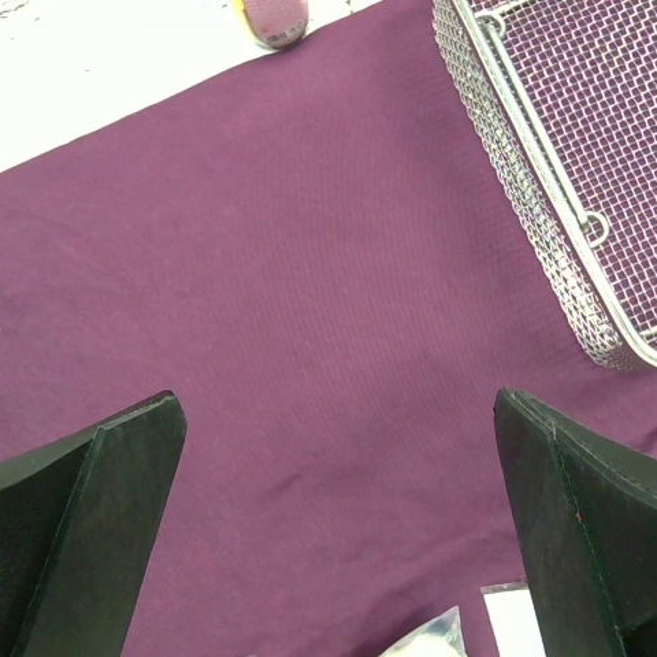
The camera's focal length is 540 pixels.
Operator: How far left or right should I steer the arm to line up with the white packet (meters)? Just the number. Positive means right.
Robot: 0.043
